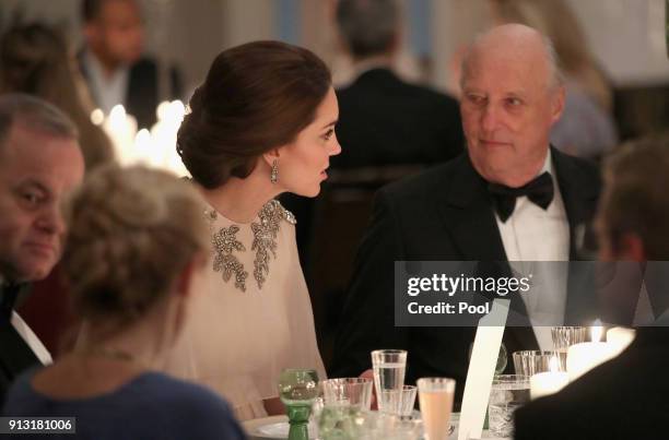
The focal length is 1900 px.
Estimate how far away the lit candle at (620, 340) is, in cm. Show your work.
Edges: (606, 337), (634, 337)
Physical size ≈ 6.5 cm
Size in pixels = 634 - 606 = 28 px
Distance = focal length × physical size / size in pixels = 1900 × 6.5 / 28 = 441.1 cm
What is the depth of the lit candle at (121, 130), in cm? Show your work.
Edges: (111, 109), (132, 162)
Physical size ≈ 28.7 cm
Size in pixels = √((132 - 111)² + (162 - 109)²) = 57 px
Distance = focal length × physical size / size in pixels = 1900 × 28.7 / 57 = 956.7 cm
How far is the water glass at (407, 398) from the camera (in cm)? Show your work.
Edges: (410, 385), (405, 416)
Physical size ≈ 7.0 cm
Size in pixels = √((410 - 405)² + (416 - 385)²) = 31 px
Distance = focal length × physical size / size in pixels = 1900 × 7.0 / 31 = 429.0 cm
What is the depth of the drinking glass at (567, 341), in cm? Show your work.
Edges: (565, 326), (565, 370)
Physical size ≈ 10.5 cm
Size in pixels = 370 - 326 = 44 px
Distance = focal length × physical size / size in pixels = 1900 × 10.5 / 44 = 453.4 cm
